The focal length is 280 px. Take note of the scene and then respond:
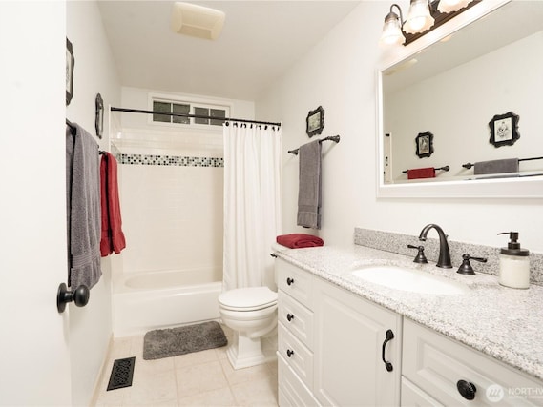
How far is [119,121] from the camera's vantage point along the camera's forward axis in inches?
113

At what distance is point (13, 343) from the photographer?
0.47 meters

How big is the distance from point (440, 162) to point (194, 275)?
2.76 m

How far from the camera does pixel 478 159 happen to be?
116cm

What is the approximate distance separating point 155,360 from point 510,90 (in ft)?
8.27

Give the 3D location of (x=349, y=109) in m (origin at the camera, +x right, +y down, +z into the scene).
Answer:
(0.52, -0.63, 1.84)

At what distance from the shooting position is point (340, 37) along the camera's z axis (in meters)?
1.93

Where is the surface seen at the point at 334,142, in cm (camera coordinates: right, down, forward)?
(45, -44, 200)

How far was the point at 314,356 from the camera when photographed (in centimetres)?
120

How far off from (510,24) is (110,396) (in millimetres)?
2684

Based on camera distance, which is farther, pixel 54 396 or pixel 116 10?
pixel 116 10

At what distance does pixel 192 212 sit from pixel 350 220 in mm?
2040

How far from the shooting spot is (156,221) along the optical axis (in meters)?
3.12

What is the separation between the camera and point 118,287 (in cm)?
254

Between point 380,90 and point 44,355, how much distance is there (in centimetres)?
178

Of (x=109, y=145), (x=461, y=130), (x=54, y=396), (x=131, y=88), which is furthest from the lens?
(x=131, y=88)

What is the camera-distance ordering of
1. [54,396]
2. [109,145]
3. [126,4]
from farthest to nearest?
[109,145] → [126,4] → [54,396]

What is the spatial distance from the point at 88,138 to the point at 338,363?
1.42m

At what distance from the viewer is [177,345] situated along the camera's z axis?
2167 mm

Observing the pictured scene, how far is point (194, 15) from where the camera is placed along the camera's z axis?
70.9 inches

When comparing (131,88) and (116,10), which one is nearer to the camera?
(116,10)

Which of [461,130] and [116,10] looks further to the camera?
[116,10]

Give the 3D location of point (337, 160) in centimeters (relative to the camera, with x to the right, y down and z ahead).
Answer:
(47, -31, 198)
